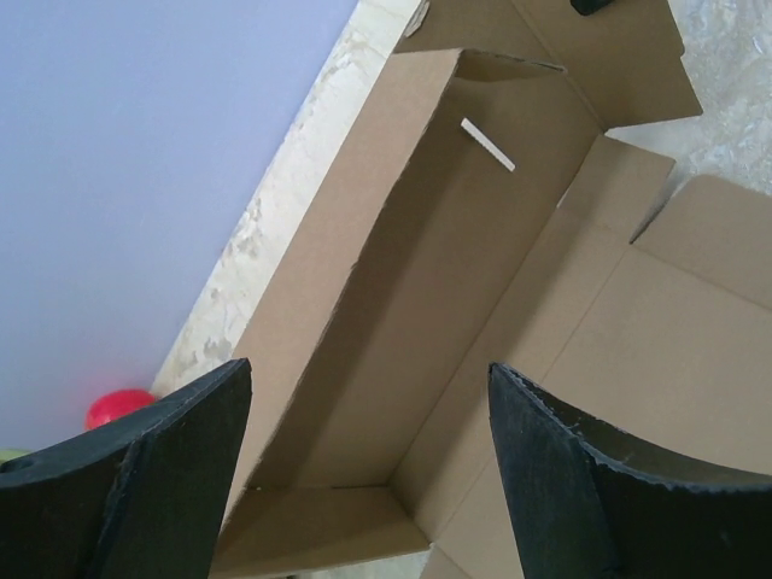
the carton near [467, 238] less than 400 mm from the end effector fingertips
Yes or no? Yes.
